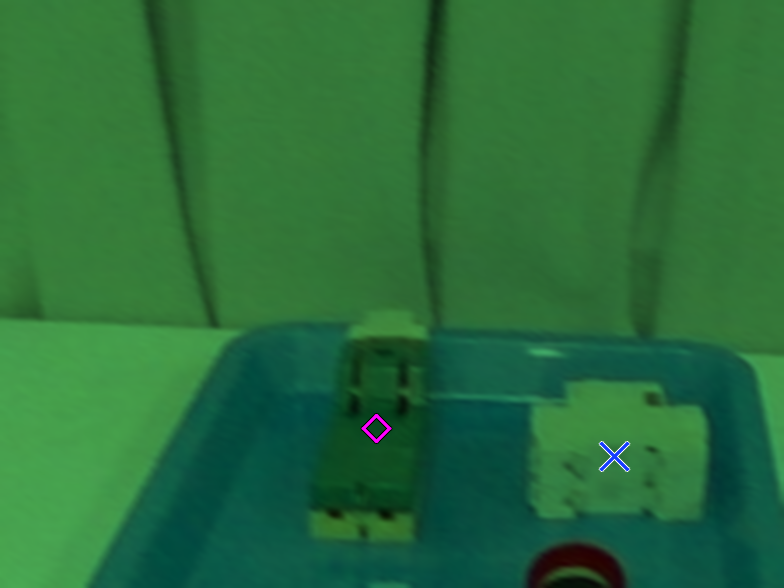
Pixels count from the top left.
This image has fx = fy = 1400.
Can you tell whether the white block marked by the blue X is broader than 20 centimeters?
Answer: no
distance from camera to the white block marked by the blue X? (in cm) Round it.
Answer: 59
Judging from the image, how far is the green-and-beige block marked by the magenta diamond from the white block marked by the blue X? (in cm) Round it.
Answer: 10
